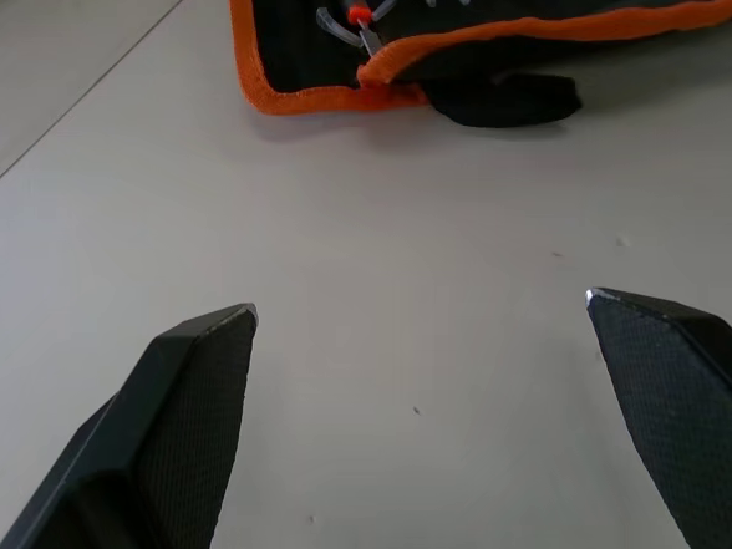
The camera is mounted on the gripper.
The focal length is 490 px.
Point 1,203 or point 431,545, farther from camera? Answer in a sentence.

Checking point 1,203 against point 431,545, the farther from the camera turns out to be point 1,203.

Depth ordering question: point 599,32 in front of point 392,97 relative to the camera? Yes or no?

Yes.

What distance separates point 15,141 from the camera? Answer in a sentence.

Measured from the camera, point 15,141 is 22 centimeters away.

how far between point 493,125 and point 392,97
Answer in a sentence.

Taking depth into account, point 493,125 and point 392,97 are 4 centimeters apart.

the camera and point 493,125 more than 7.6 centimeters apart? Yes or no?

Yes.

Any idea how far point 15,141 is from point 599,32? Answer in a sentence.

A string stretched from point 15,141 to point 599,32 would measure 24 centimeters.

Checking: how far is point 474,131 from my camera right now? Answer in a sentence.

From the lens, point 474,131 is about 17 centimeters away.

